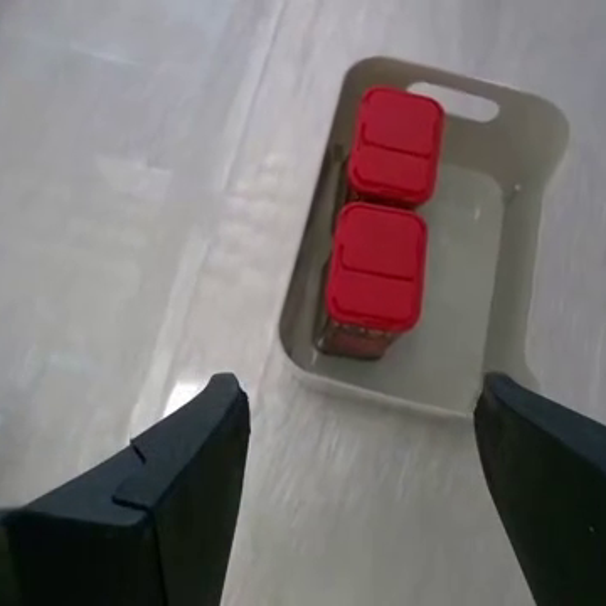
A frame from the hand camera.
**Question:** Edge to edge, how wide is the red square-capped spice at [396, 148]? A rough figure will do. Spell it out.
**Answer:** forty-eight millimetres

